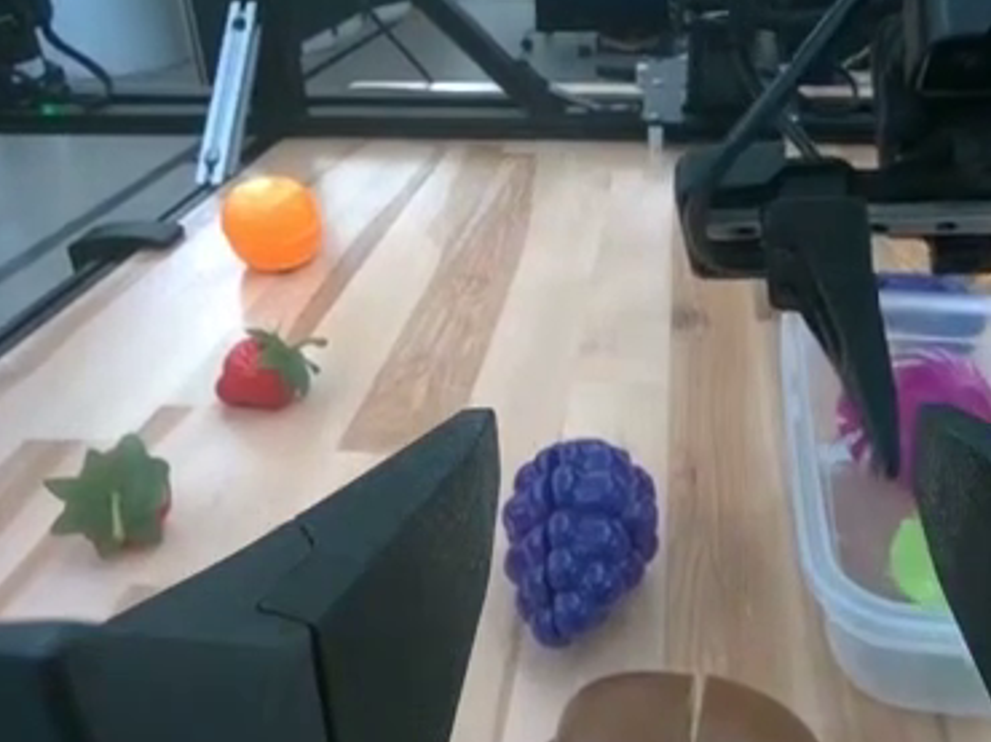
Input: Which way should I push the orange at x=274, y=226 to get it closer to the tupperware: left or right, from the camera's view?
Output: Right.
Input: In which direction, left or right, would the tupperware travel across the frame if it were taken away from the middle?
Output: Right.
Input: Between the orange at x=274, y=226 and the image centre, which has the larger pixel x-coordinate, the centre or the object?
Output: The centre.
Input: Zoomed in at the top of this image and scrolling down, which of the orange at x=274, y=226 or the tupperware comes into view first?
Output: The orange.
